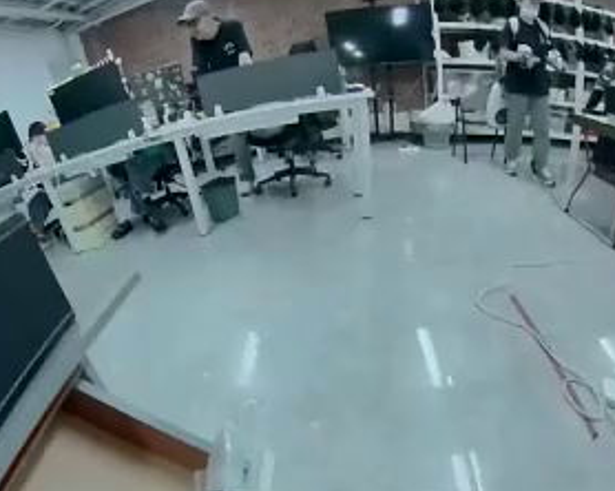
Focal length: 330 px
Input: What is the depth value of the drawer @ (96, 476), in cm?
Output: Approximately 21.0 cm
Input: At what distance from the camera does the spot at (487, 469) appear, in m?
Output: Approximately 0.721 m
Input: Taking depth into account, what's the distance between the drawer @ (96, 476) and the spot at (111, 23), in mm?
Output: Approximately 5822 mm
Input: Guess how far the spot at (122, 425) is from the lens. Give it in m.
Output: Approximately 0.240 m
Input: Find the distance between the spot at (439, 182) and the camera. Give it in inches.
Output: Approximately 113.7 in
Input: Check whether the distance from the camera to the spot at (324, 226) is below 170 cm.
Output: No
